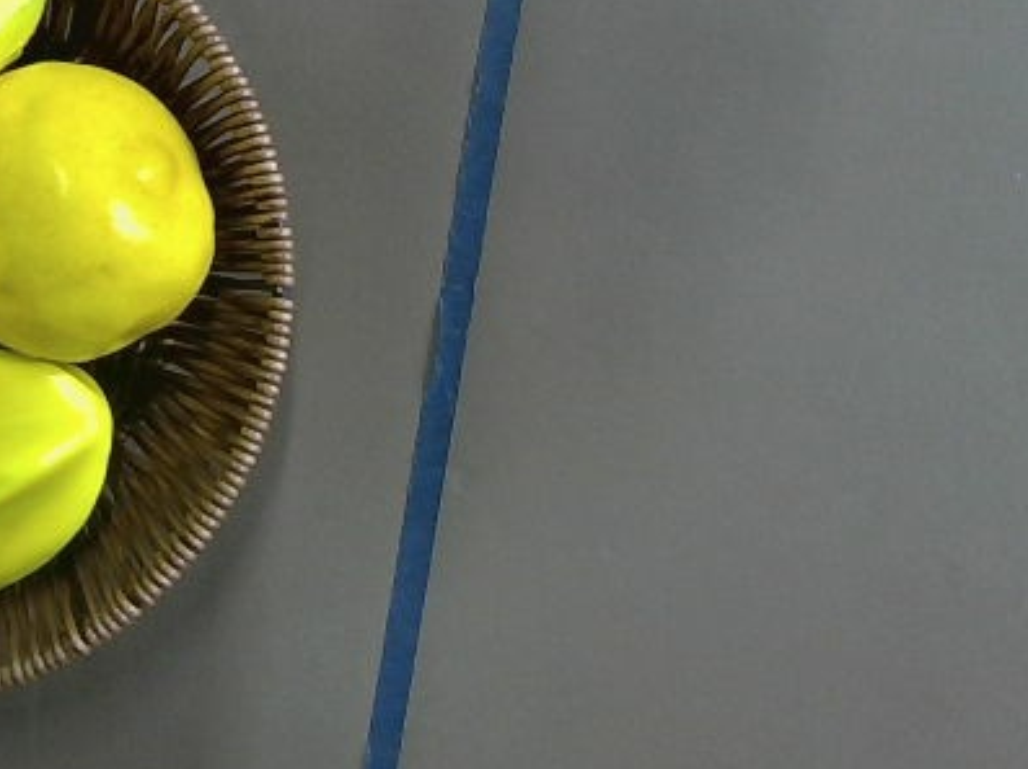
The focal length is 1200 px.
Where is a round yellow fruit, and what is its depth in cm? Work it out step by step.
Position in the image: (60, 205)
Edge pixels: (10, 74), (120, 348)
Size in the image = √((120 - 10)² + (348 - 74)²) = 295 px
Real size ≈ 7.4 cm
Distance from the camera = focal length × real size / size in the image = 1200 × 7.4 / 295 = 30.1 cm
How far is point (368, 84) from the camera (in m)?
0.358
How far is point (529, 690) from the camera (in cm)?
36.2
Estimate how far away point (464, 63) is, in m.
0.357
